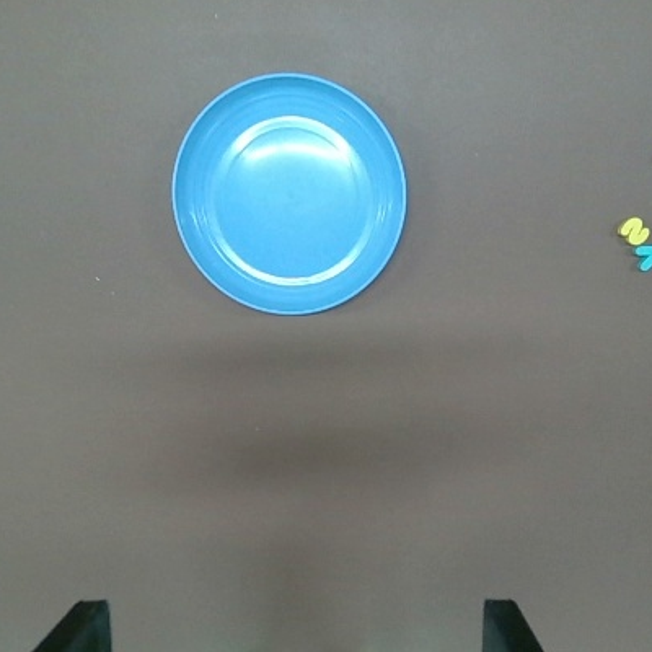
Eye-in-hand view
Taken left-right from the claw, the blue plate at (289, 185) is located 1.3 inches to the left.
Depth-wise, along the approach, the blue plate lies in front of the fingers by 15.8 inches.
